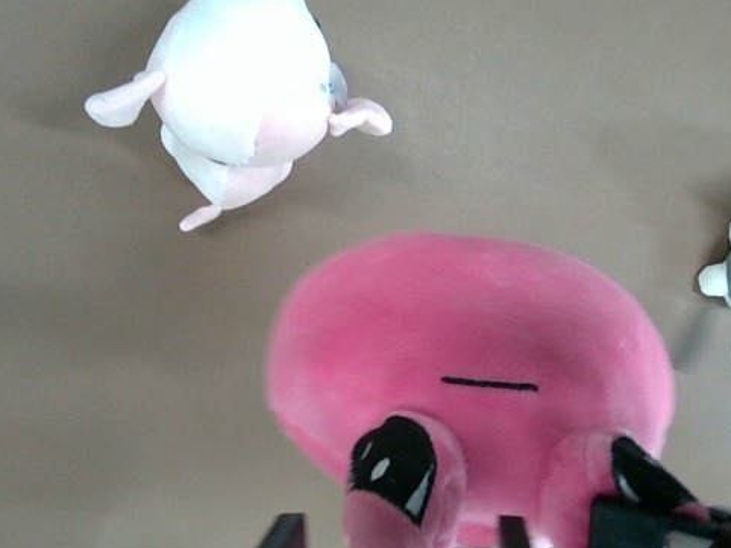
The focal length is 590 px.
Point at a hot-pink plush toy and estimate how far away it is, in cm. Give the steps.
Position in the image: (460, 377)
Endpoints: (283, 425), (670, 420)
Size in pixels = sqrt((670 - 283)^2 + (425 - 420)^2) = 387 px
Physical size ≈ 17.0 cm
Distance from the camera = focal length * physical size / size in pixels = 590 * 17.0 / 387 = 25.9 cm
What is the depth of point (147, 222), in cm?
46.1
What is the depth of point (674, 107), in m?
0.627
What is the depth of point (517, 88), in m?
0.548
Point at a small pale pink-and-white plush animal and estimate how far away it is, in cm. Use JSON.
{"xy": [241, 81], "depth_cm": 30.7}
